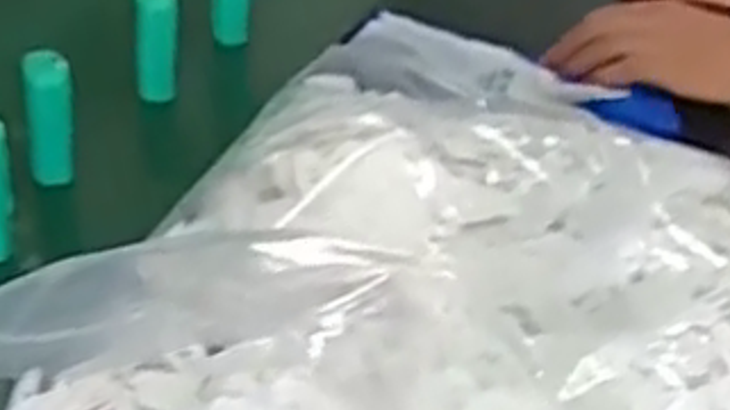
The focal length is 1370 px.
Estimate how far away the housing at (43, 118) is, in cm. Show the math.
Endpoints: (43, 49), (56, 186)
Physical span ≈ 7.6 cm
Apparent span = √((56 - 43)² + (186 - 49)²) = 138 px
Depth = focal length · physical span / apparent span = 1370 · 7.6 / 138 = 75.4 cm
